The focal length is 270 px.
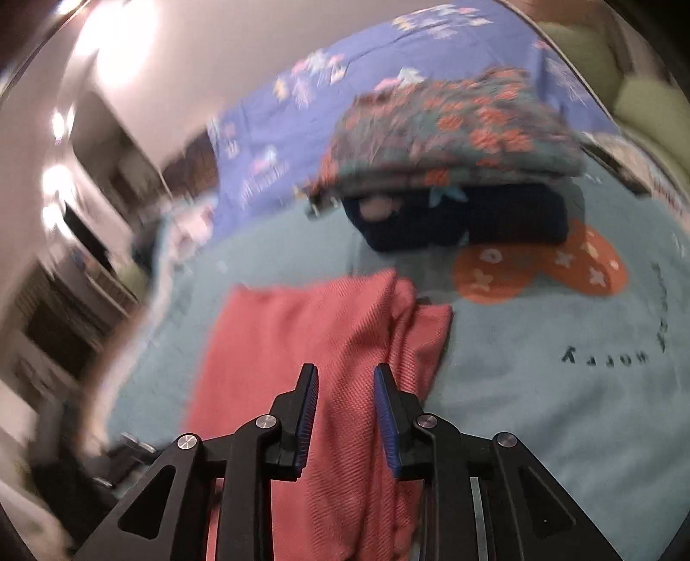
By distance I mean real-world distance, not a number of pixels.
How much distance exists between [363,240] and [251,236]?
0.862 feet

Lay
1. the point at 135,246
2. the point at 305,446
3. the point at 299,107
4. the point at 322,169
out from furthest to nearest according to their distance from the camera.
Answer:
the point at 135,246
the point at 299,107
the point at 322,169
the point at 305,446

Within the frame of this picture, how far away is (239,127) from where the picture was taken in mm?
952

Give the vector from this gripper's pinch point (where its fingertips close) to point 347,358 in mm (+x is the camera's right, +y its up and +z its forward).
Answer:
(-2, 6, 18)

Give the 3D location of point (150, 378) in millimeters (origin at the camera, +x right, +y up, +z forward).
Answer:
(-317, -119, 327)

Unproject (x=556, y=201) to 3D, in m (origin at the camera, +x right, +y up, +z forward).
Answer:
(0.160, 0.078, 0.147)

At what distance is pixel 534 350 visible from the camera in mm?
128

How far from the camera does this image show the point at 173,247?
0.99 meters

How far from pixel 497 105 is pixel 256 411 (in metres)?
0.28

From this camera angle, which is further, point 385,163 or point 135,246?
point 135,246

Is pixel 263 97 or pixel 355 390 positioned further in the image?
pixel 263 97

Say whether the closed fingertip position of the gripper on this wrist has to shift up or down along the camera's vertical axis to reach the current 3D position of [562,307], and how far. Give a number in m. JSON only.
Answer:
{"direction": "up", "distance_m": 0.034}

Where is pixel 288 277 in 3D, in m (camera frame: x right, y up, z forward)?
(-0.068, 0.029, 0.297)

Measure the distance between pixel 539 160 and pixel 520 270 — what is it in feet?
0.27

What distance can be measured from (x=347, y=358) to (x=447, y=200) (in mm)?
143

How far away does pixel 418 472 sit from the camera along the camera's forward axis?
0.06m

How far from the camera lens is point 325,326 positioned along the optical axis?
17.2 cm

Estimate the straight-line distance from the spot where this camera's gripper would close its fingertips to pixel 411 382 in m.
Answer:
0.04

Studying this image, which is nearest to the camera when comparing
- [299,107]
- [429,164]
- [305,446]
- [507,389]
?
[305,446]

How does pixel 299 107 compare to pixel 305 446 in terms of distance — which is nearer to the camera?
pixel 305 446

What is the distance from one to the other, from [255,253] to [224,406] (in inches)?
10.39

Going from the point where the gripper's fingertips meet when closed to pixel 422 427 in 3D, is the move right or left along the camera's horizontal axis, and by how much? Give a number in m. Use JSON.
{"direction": "right", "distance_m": 0.022}

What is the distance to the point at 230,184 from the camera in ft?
3.23

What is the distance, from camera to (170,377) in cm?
29.4

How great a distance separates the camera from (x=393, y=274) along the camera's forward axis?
17.5cm

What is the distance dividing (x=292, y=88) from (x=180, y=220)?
0.79 m

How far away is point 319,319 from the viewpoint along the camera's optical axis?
18.3 cm
